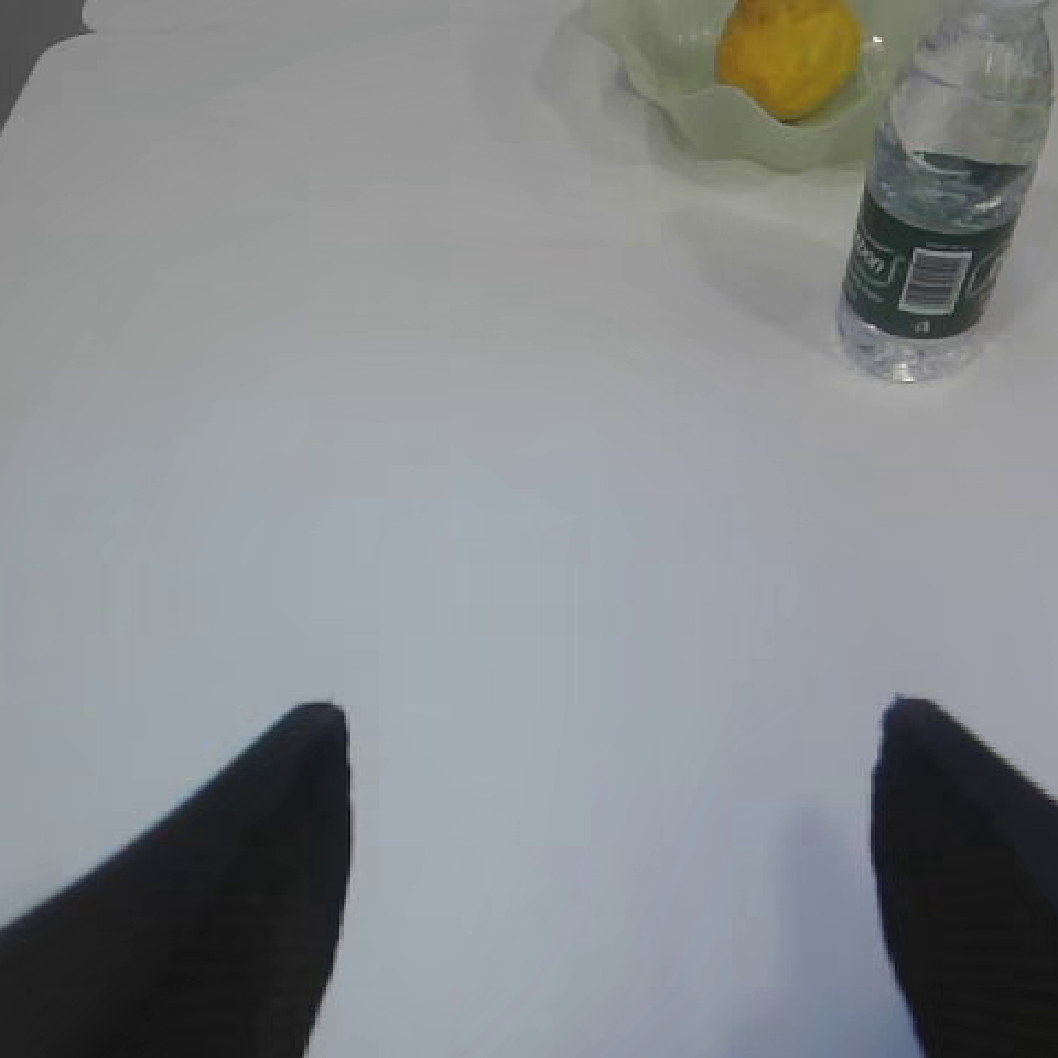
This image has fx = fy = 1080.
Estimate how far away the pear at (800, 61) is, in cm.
55.1
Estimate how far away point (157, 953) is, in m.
0.073
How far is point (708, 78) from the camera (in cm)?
59.8
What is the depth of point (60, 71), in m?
0.618
